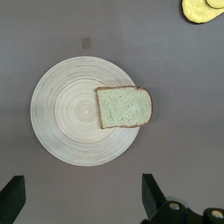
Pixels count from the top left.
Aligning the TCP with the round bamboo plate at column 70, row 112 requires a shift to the left.
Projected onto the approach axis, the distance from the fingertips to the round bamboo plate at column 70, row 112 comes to 0.399m.
